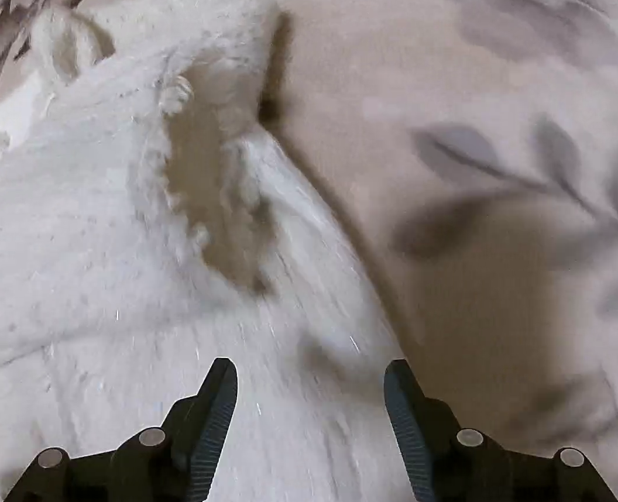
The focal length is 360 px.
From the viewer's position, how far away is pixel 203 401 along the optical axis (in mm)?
85

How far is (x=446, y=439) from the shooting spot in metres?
0.07

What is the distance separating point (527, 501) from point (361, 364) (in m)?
0.09

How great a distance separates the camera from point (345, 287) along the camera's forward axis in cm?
14.1

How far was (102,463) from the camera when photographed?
2.39 inches

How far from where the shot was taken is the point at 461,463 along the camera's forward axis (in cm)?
6.1

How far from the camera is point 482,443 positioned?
6.3 centimetres

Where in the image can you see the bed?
(517, 111)

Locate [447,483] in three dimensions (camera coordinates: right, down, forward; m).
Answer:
(0.029, 0.047, 0.059)

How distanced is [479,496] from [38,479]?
0.295 ft

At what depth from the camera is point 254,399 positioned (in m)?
0.14

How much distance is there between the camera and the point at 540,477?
53 mm

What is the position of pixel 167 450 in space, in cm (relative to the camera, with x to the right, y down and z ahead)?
(-3.1, 4.3, 6.5)
